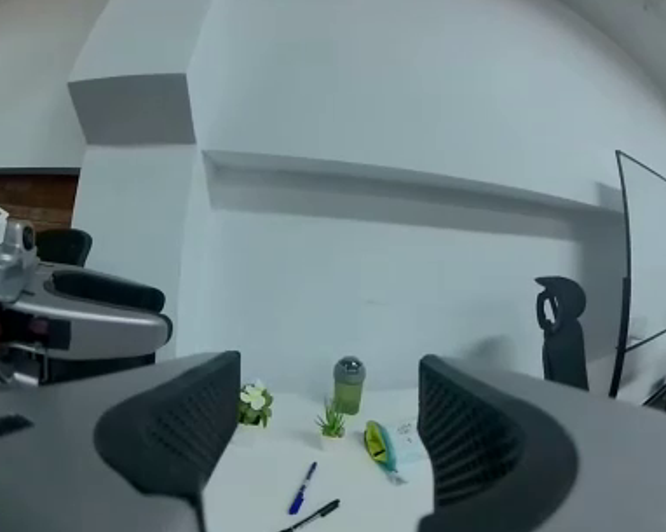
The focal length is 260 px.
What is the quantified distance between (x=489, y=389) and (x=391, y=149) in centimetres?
81.1

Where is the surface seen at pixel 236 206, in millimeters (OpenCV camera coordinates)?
(-329, -196, 842)

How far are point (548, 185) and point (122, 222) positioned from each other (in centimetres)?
151.2

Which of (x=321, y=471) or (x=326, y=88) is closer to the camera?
(x=321, y=471)

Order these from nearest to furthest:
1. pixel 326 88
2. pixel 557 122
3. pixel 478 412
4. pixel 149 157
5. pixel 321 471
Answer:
pixel 478 412
pixel 321 471
pixel 149 157
pixel 326 88
pixel 557 122

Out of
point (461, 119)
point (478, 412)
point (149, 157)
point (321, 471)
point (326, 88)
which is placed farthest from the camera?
point (461, 119)

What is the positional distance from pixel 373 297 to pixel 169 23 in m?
1.074

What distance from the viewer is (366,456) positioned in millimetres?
523

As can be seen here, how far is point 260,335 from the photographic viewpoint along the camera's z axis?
86.5cm

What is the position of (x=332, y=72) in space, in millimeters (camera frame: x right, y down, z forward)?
(-2, -630, 720)

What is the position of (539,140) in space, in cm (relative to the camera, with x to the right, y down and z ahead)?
(88.6, -50.3, 86.6)

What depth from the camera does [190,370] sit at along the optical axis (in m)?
0.076

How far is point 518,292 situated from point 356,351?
2.484 ft

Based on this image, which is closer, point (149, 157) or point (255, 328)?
point (149, 157)

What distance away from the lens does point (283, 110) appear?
2.293ft

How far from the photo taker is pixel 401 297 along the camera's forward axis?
3.087 feet

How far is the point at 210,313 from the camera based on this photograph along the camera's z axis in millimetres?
836

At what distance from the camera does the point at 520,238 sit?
1.028m

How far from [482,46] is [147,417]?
1.439 m

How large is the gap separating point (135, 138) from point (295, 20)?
69.2 centimetres

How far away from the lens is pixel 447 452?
70 mm

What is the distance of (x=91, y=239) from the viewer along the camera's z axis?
0.427m

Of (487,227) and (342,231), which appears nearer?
(342,231)
